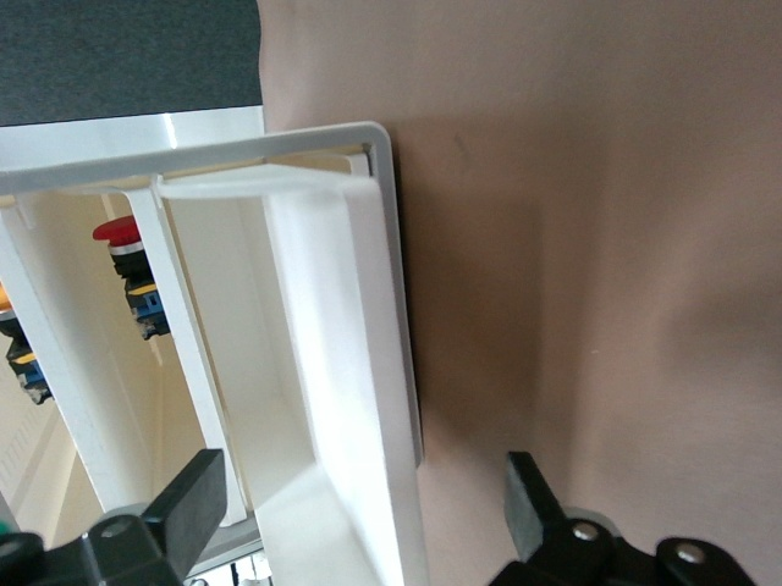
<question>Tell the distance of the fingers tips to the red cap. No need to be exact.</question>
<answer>225 millimetres.</answer>
